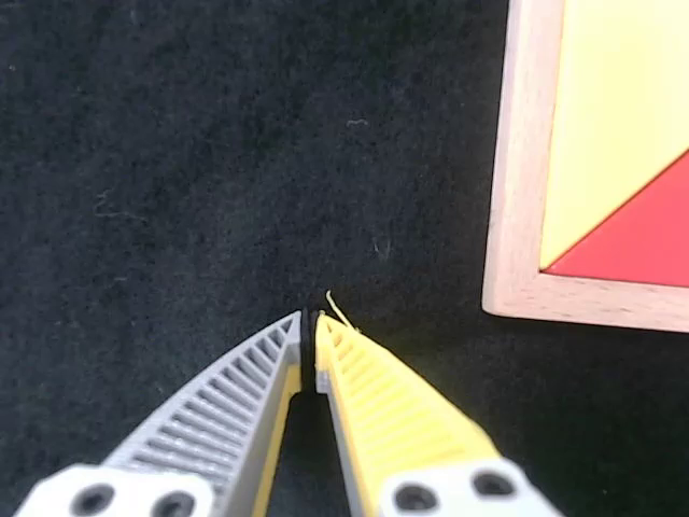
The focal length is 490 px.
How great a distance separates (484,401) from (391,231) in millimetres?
56

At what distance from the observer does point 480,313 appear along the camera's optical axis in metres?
0.140

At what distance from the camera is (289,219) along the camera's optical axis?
0.467ft

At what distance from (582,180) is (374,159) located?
0.056 metres

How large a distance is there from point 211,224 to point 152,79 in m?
0.045

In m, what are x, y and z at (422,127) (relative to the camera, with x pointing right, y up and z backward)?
(0.025, 0.035, -0.139)

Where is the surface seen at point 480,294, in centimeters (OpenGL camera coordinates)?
(4.2, -1.2, -14.0)

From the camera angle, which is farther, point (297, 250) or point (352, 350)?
point (297, 250)

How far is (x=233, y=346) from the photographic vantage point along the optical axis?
146 mm

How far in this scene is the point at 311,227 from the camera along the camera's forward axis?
14.2cm

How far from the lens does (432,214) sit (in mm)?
140

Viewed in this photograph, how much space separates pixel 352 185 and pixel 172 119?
2.19 inches

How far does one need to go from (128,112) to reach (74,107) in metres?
0.016

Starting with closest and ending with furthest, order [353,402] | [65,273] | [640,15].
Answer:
[353,402] < [640,15] < [65,273]

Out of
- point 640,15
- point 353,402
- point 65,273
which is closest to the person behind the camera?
point 353,402

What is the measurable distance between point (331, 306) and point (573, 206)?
71 millimetres

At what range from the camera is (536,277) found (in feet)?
0.432

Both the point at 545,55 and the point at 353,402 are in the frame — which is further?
the point at 545,55

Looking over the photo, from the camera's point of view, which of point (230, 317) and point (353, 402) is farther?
point (230, 317)

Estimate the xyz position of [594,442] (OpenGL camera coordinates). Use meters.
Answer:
(0.075, -0.054, -0.140)

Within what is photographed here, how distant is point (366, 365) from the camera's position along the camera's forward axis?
111 mm

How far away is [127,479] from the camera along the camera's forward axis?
7.3 centimetres

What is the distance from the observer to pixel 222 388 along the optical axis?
0.342 feet
